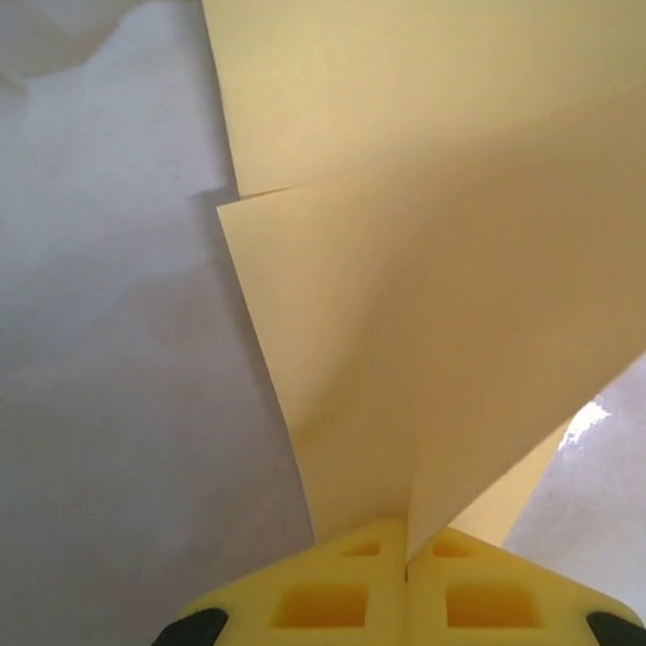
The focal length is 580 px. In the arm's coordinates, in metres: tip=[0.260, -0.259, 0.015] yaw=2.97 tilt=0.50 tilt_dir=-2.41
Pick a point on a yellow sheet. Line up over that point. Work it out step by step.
Yellow sheet: pixel (447, 299)
Going straight down, the gripper lands at: (403, 544)
Gap right in the picture ~ 0.005 m
Gap up in the picture ~ 0.040 m
Picture right, in the arm's axes = (cos(yaw), sin(yaw)) = (cos(2.97), sin(2.97)) = (-0.985, 0.171)
Picture up, in the arm's axes = (-sin(yaw), cos(yaw)) = (-0.171, -0.985)
Move = gap right * picture right + gap up * picture up = 0.005 * (-0.985, 0.171) + 0.040 * (-0.171, -0.985) = (-0.012, -0.039) m
Goal = tip + move = (0.260, -0.259) + (-0.012, -0.039) = (0.248, -0.298) m
Distance to move = sqrt((-0.012)**2 + (-0.039)**2) = 0.041 m
Lined up before moving (within 0.02 m)? 0.041 >= 0.02, so no
